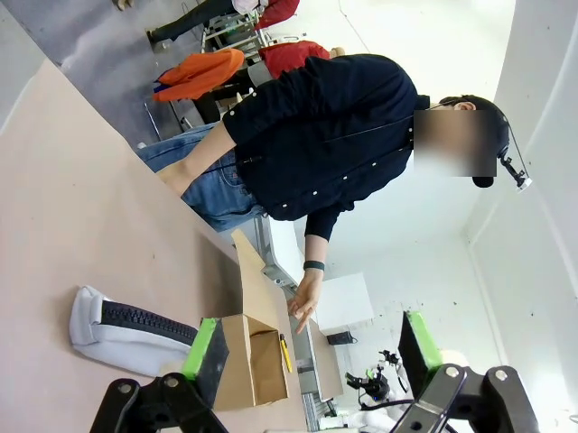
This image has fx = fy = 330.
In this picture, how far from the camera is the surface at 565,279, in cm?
Around 167.0 cm.

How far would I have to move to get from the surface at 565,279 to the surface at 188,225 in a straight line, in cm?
About 239.5 cm, straight-line.

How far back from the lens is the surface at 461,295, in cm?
It's roughly 318.2 cm from the lens.

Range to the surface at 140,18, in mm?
It's about 1997 mm away.

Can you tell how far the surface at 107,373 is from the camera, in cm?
Maybe 33.1 cm.

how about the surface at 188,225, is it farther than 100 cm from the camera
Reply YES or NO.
NO.

